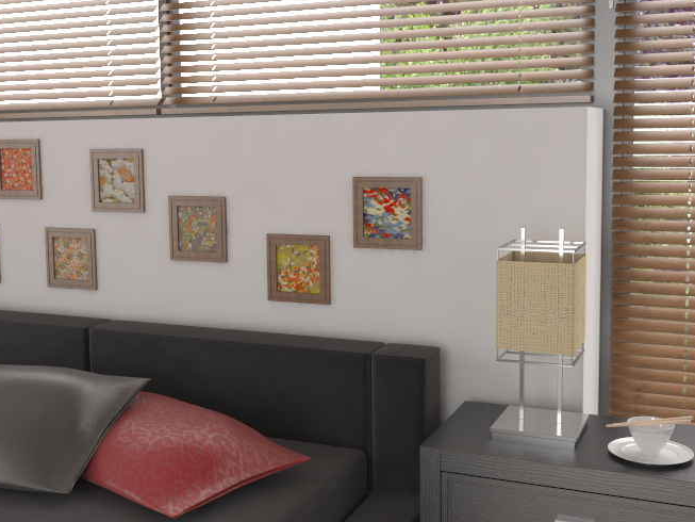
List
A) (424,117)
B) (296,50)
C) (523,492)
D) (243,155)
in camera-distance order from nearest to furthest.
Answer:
(523,492)
(424,117)
(243,155)
(296,50)

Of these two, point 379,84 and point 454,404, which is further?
point 379,84

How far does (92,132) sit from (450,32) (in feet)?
3.84

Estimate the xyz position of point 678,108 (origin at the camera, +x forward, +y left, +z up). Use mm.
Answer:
(2586, -890, 412)

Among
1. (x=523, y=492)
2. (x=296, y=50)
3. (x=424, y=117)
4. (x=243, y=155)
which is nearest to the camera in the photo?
(x=523, y=492)

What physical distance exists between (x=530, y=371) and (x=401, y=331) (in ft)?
1.20

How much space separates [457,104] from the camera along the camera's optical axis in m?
2.79

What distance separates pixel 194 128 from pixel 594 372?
136cm

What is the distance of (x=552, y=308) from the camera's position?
2.20m

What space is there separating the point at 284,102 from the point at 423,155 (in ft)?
2.18

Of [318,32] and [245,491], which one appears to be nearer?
[245,491]

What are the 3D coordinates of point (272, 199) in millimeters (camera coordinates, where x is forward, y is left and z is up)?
(2764, 220, 180)

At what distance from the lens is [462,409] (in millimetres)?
2496

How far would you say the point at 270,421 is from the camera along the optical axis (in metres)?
2.65

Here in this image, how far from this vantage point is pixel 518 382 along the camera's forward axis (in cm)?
256

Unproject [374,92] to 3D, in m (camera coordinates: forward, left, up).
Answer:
(2.91, -0.08, 0.52)

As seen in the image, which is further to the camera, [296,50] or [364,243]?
[296,50]

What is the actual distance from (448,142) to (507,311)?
54cm

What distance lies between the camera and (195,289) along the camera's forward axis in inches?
114

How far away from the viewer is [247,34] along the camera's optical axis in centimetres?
303

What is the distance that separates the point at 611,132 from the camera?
2.68 m

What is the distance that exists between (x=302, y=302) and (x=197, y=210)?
44 centimetres

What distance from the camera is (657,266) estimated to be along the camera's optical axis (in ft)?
8.69
